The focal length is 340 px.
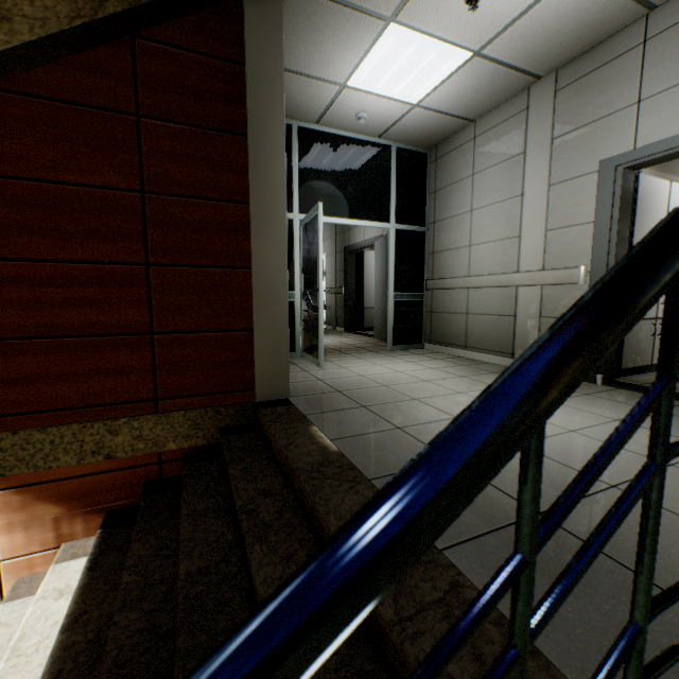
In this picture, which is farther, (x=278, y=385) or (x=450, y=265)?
(x=450, y=265)

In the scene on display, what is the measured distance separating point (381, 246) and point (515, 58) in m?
3.47

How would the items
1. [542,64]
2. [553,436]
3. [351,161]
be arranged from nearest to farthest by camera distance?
[553,436] < [542,64] < [351,161]

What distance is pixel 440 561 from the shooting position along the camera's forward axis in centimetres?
111

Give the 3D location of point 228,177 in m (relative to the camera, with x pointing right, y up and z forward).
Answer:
(-0.85, 1.24, 2.61)

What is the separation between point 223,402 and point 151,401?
52cm

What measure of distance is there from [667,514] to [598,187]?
3188 millimetres

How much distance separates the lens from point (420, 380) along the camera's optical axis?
11.8ft

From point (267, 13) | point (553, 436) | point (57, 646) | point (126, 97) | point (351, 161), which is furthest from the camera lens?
point (351, 161)

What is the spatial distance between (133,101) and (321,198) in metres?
2.91

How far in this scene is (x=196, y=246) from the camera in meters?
2.57

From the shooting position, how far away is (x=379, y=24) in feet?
9.96

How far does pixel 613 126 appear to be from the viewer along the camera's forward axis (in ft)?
10.5

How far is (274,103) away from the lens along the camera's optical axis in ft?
8.70

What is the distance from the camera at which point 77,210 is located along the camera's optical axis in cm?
226

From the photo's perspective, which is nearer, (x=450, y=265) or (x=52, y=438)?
(x=52, y=438)

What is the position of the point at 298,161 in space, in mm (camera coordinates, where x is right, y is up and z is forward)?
(-573, 2492, 4762)

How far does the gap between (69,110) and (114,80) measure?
36cm

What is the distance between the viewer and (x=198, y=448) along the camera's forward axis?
273cm

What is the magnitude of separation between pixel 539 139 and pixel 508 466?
152 inches

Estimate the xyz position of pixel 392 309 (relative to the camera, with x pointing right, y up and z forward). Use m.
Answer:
(0.87, 0.50, 5.60)

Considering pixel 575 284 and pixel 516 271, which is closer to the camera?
pixel 575 284

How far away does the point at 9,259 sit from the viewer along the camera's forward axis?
214 cm
